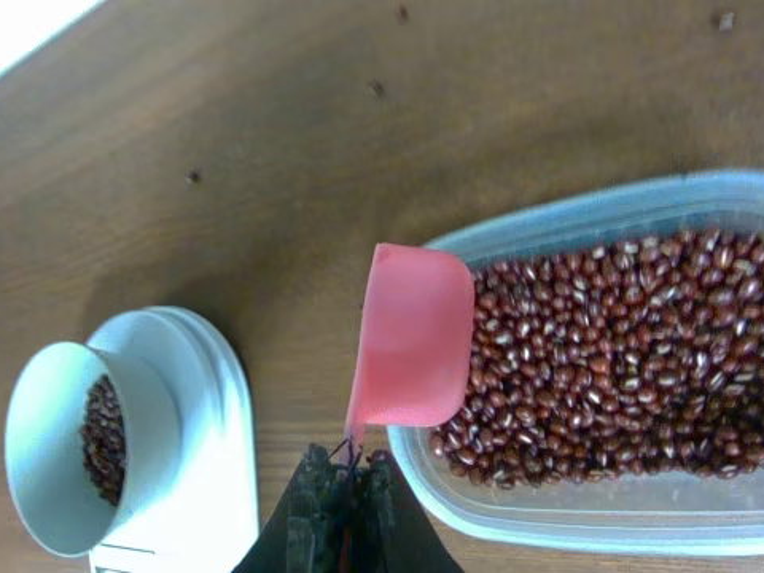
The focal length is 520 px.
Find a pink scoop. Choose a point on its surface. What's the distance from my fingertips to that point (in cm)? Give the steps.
Where the fingertips would meet: pixel (357, 475), depth ~ 9.5 cm
Pink scoop: pixel (417, 304), depth ~ 11.3 cm
Ahead = object depth - fingertip depth = 11.3 - 9.5 = 1.8 cm
Right of the fingertips ~ 1.3 cm
Down from the fingertips ~ -3.1 cm
Total distance = sqrt(ahead**2 + right**2 + down**2) = sqrt(1.8**2 + 1.3**2 + (-3.1)**2) = 3.8 cm
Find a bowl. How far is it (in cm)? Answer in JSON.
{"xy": [67, 516], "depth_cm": 31.4}
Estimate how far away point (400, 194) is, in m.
0.301
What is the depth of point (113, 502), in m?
0.326
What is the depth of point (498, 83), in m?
0.278
